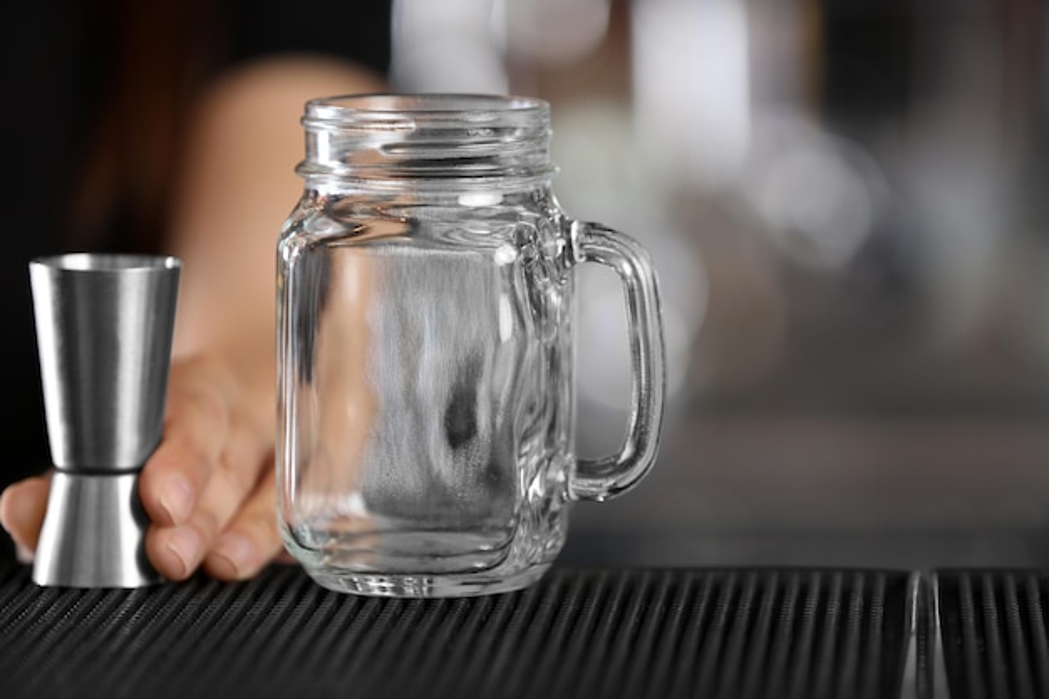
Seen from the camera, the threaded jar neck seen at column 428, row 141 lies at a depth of 700mm.
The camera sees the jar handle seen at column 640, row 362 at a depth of 719mm.
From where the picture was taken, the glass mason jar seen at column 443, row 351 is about 700mm away.
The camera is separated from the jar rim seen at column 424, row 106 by 719mm.
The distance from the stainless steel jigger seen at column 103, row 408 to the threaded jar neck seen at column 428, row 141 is 115mm.
